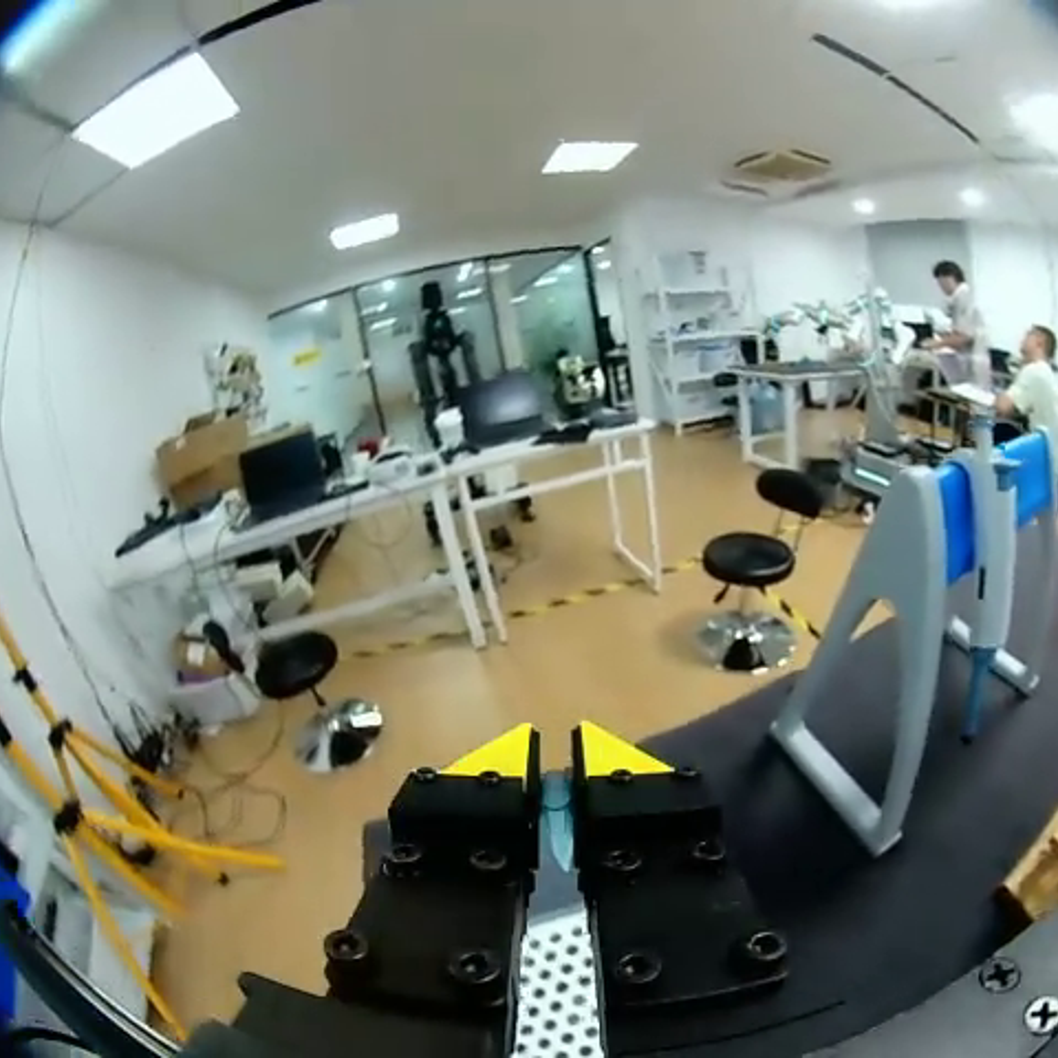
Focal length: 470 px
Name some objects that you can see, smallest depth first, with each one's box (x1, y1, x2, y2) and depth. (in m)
1. grey plastic stand: [769, 467, 1058, 855]; 0.207 m
2. white desk: [106, 461, 485, 648]; 1.359 m
3. black round stool: [253, 630, 384, 774]; 1.457 m
4. cardboard box: [174, 635, 229, 683]; 1.487 m
5. black round stool: [697, 469, 824, 674]; 1.591 m
6. black computer monitor: [240, 430, 326, 520]; 1.606 m
7. black computer monitor: [461, 370, 544, 450]; 1.976 m
8. cardboard box: [156, 417, 249, 509]; 2.128 m
9. white desk: [721, 361, 866, 469]; 2.560 m
10. black humanoid robot: [410, 282, 481, 447]; 2.848 m

